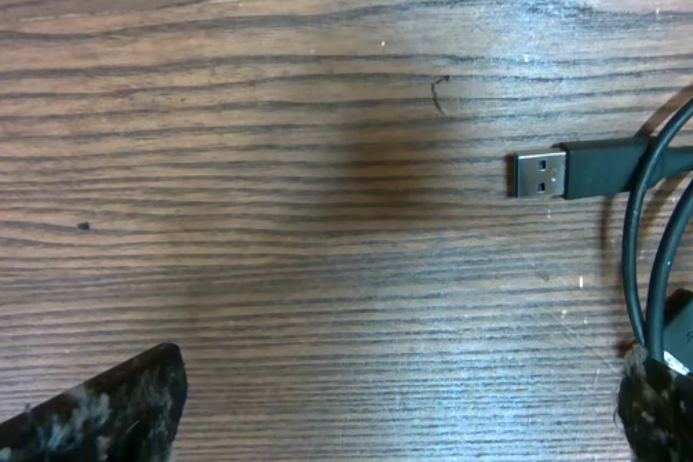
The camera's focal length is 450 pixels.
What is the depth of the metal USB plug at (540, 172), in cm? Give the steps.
Real span ≈ 1.4 cm
Edges: (514, 172), (565, 172)
Apparent span = 565 − 514 = 51 px
Depth = focal length × real span / apparent span = 450 × 1.4 / 51 = 12.4 cm
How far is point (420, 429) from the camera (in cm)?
14.2
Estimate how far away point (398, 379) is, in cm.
13.9
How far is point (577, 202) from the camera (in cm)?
12.5
